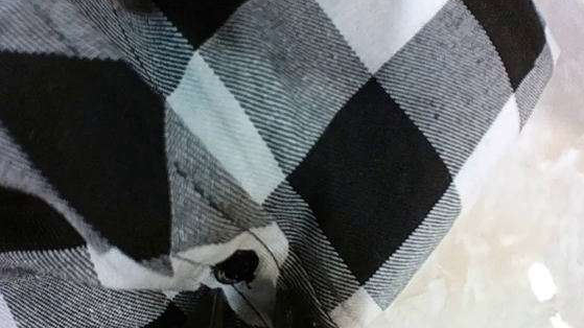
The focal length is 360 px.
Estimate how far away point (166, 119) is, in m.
0.091
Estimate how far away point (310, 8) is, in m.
0.096
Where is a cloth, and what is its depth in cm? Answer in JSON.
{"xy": [249, 88], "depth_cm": 9.1}
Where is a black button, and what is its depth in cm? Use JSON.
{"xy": [240, 267], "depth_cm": 8.6}
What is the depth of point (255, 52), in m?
0.093
